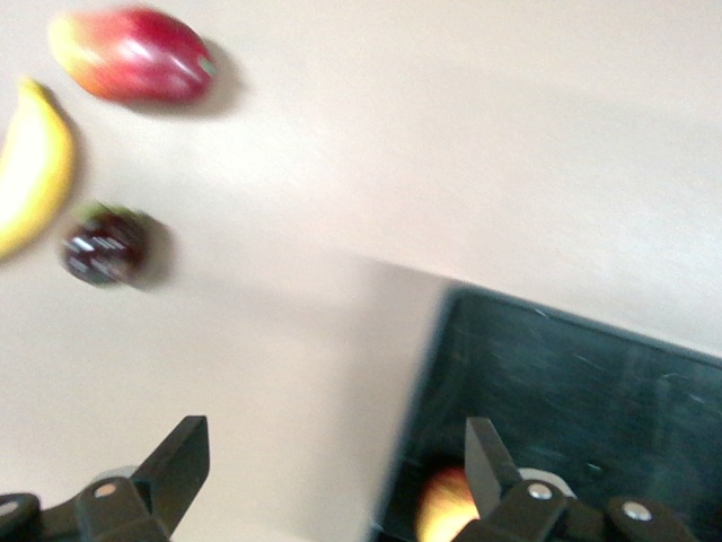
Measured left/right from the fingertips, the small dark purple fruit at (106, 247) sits 18.1 centimetres left.
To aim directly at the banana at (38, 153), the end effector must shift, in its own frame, up.
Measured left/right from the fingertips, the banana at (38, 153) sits 24.9 centimetres left.
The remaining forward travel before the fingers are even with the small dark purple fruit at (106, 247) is 16.4 centimetres.
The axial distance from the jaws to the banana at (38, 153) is 19.3 centimetres.
